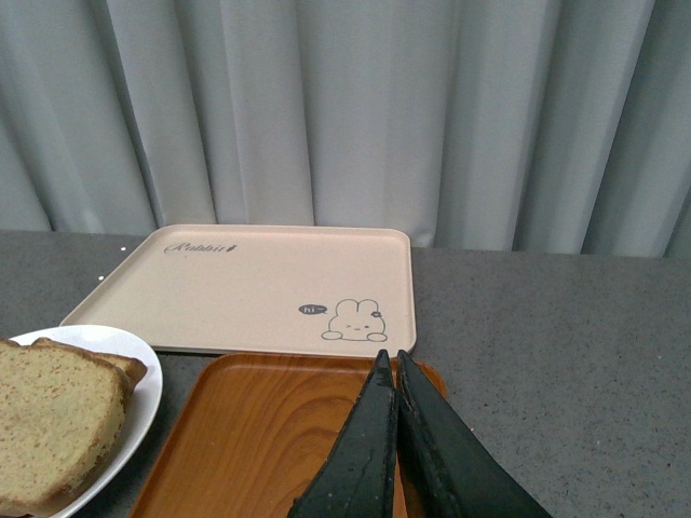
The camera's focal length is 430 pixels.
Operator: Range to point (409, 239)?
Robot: 62.6 centimetres
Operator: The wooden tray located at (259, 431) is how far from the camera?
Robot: 35.3 centimetres
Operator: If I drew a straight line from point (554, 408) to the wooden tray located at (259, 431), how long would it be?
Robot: 25.3 centimetres
